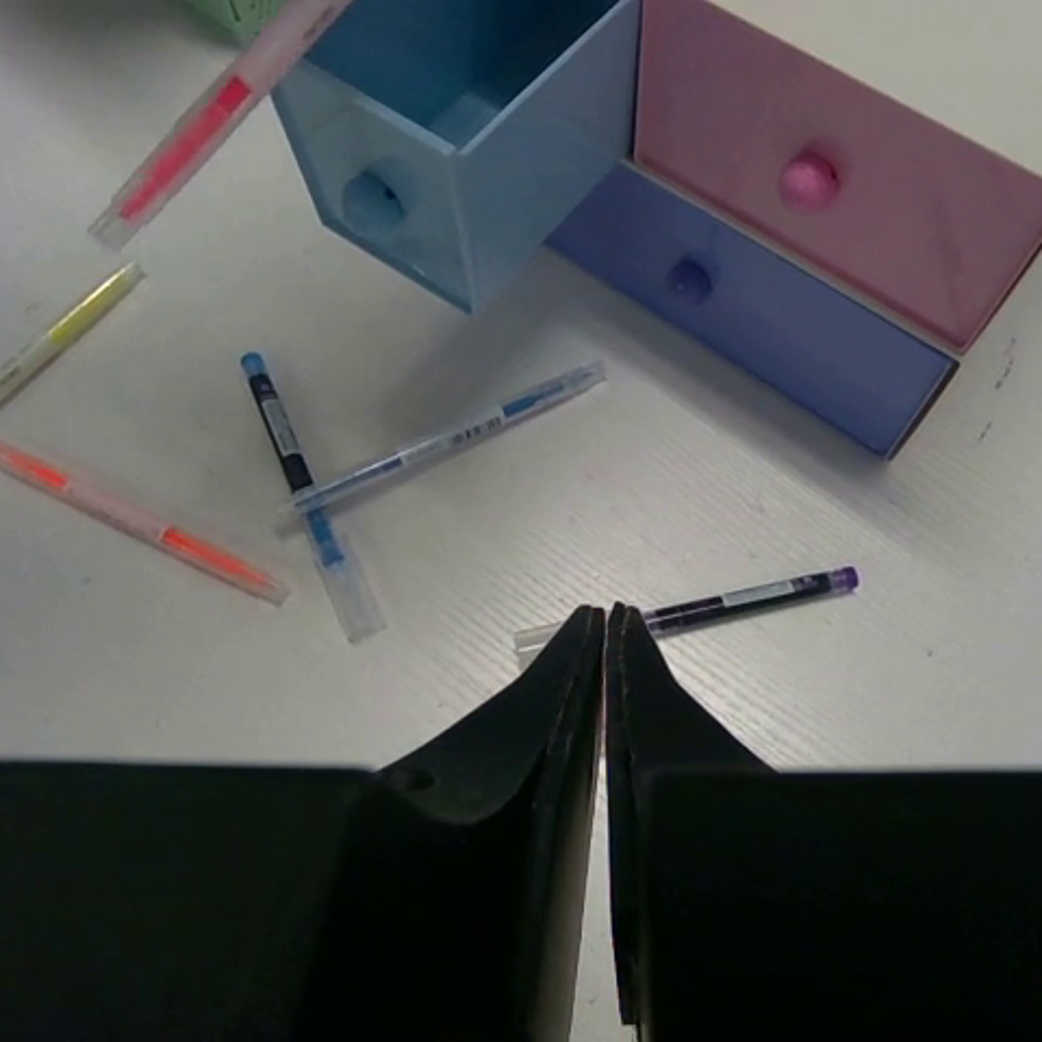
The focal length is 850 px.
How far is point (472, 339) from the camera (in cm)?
39.2
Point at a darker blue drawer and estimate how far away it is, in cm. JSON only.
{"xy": [799, 335], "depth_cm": 35.3}
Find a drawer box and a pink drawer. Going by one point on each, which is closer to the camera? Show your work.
Drawer box: pixel (448, 185), depth ~ 24.4 cm
Pink drawer: pixel (891, 205), depth ~ 27.8 cm
Compare the depths: 24.4 < 27.8
Closer: drawer box
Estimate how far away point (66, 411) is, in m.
0.362
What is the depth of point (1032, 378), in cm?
40.7
